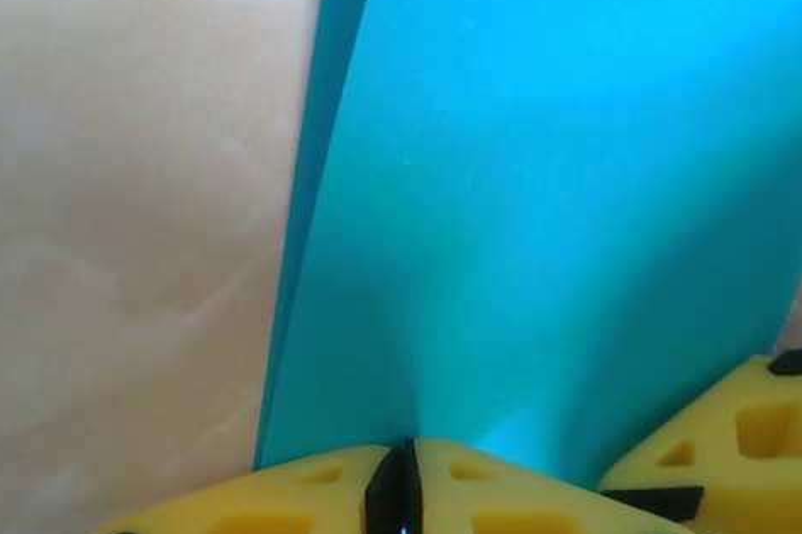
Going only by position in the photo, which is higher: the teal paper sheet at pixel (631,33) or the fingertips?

the teal paper sheet at pixel (631,33)

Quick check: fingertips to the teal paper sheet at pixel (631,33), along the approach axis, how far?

roughly 2.0 cm

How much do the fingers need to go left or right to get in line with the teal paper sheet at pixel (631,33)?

right 3.1 cm

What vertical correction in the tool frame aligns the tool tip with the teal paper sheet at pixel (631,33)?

up 5.6 cm

